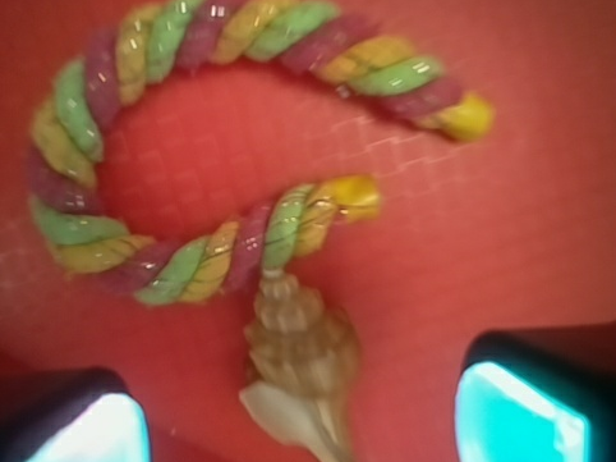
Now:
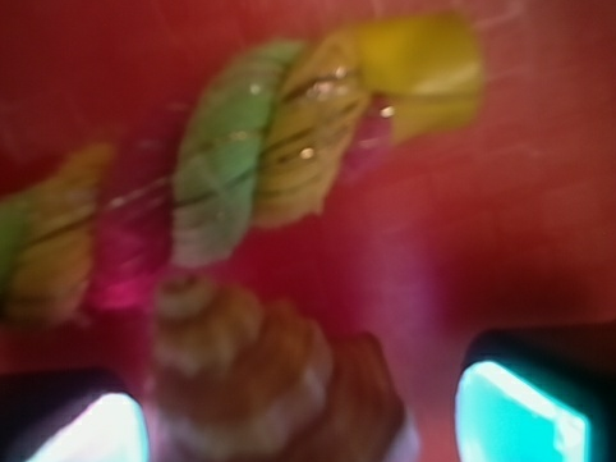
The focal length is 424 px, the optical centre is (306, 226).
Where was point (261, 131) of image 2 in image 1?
[298, 217]
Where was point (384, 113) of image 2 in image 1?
[343, 212]
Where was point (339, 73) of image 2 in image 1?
[326, 198]
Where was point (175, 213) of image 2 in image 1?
[265, 247]
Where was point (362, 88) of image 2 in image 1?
[334, 203]
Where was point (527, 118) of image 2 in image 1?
[411, 213]
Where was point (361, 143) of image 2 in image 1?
[334, 223]
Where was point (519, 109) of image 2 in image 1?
[406, 209]
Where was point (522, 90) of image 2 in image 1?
[407, 201]
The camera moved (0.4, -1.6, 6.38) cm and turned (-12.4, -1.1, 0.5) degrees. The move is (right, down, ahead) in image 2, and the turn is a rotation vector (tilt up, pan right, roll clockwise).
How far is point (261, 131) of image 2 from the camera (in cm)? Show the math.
Same point in image 1: (298, 217)
Lens distortion: small
With the camera's turn undone = (298, 217) rotated by (12.4, 1.1, -0.5) degrees = (306, 123)
Parallax in x = 306 - 261 = 45 px
Pixels from centre = 306 - 306 = 0 px
Depth = (focal length * move right - pixels from centre * move ahead) / parallax = (424 * 0.4 - 0 * 6.38) / 45 = (169.6 - 0) / 45 = 169.6 / 45 = 3.8 cm
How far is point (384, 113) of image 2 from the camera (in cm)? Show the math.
Same point in image 1: (343, 212)
Lens distortion: small
With the camera's turn undone = (343, 212) rotated by (12.4, 1.1, -0.5) degrees = (352, 117)
Parallax in x = 352 - 384 = -32 px
Pixels from centre = 352 - 306 = 46 px
Depth = (focal length * move right - pixels from centre * move ahead) / parallax = (424 * 0.4 - 46 * 6.38) / (-32) = (169.6 - 293.48) / (-32) = -123.88 / (-32) = 3.9 cm
